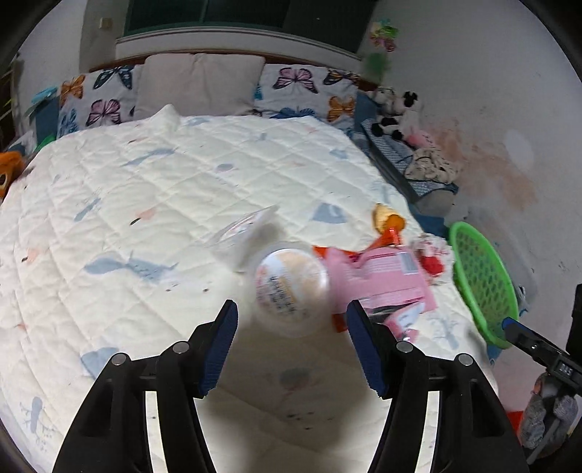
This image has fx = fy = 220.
Q: what is distance of the printed lid located at [291, 282] to the camera
(Unit: centimetres) Format: JSON
A: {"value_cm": 14.8}
Q: What's the camera's distance to the flat pink foil wrapper located at [389, 280], in centimetres? Format: JSON
A: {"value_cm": 16.9}
Q: Checking: how far is the flat pink foil wrapper located at [389, 280] from the quilted white bed cover located at [181, 189], in centimetres? Format: JSON
A: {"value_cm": 24.0}
Q: camera to the point at [202, 243] distance pls
(Unit: centimetres) Format: JSON
A: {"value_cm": 19.9}
Q: Determine whether the quilted white bed cover located at [181, 189] is located at a distance greater than 12 centimeters from the camera. Format: JSON
A: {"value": true}
Q: When you look at this picture and think about how far things are from the camera, which would you say is nearer, the point at [206, 214] or the point at [318, 262]? Format: JSON
A: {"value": "point at [318, 262]"}
